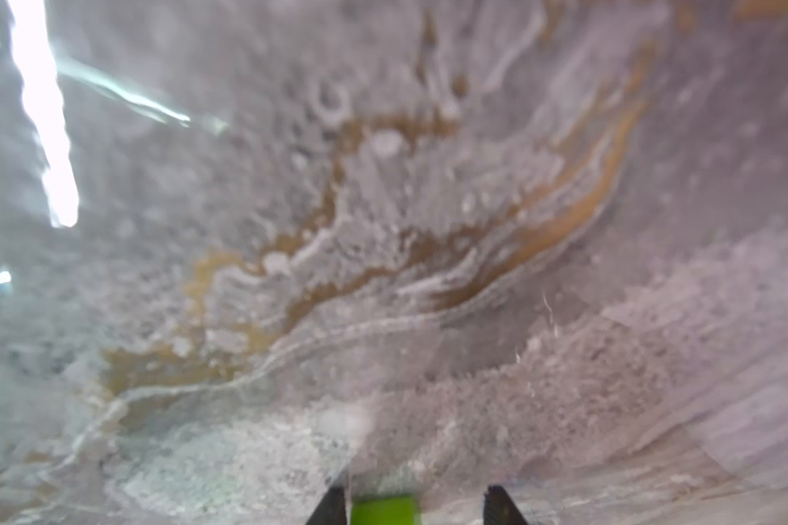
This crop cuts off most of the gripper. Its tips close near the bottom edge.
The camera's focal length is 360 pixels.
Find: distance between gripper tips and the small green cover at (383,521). Estimated at 1.0 centimeters.
